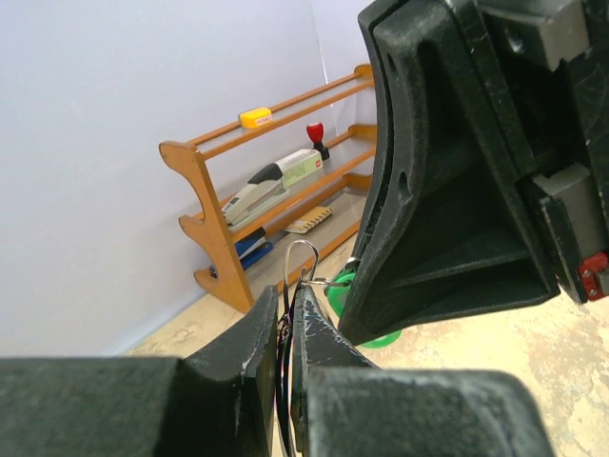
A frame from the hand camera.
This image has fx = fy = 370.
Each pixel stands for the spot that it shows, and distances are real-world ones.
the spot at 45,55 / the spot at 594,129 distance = 64.8 cm
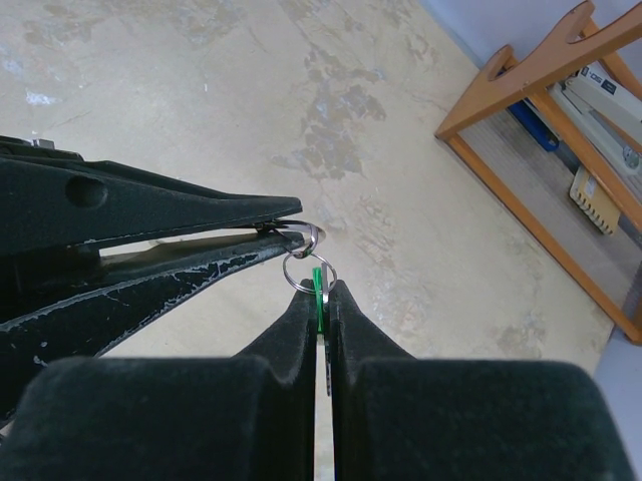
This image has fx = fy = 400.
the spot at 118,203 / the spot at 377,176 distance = 43.0 cm
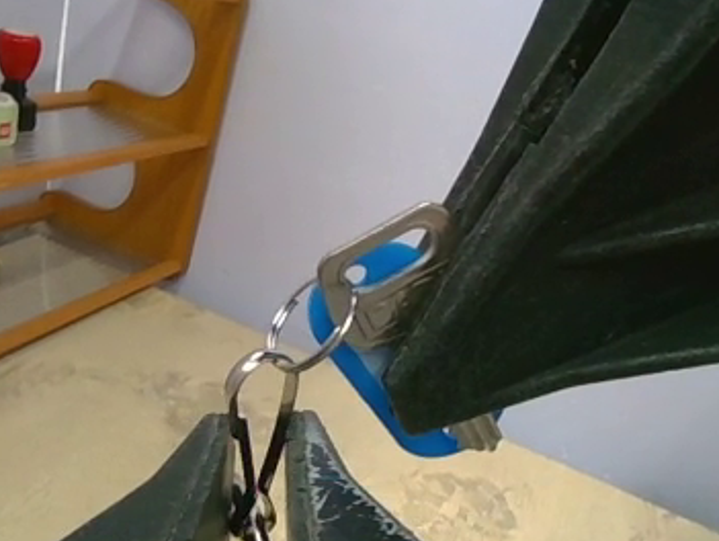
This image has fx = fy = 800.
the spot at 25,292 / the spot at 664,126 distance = 67.7 cm
